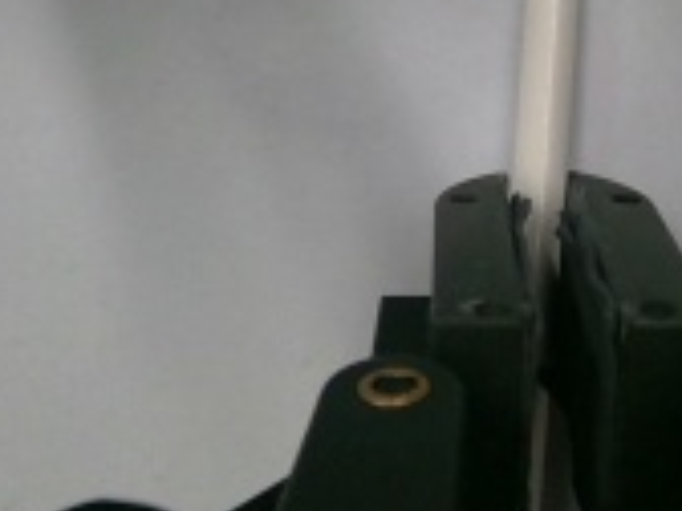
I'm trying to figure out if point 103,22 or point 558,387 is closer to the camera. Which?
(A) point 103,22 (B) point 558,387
B

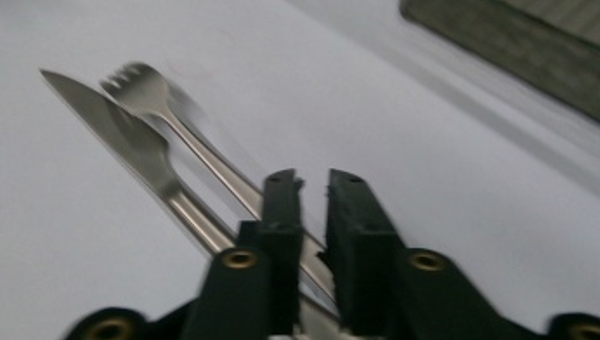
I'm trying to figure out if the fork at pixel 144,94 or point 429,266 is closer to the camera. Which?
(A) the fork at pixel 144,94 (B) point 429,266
B

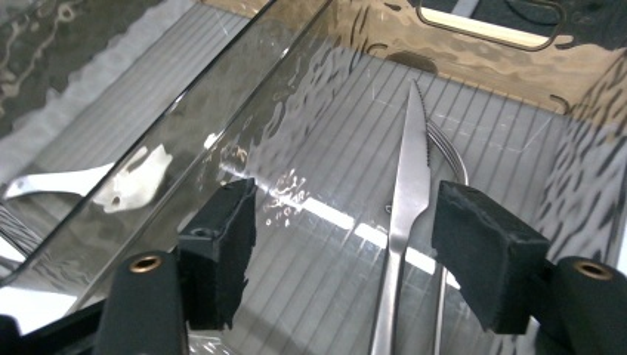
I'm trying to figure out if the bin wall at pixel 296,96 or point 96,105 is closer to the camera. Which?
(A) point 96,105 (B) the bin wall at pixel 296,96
B

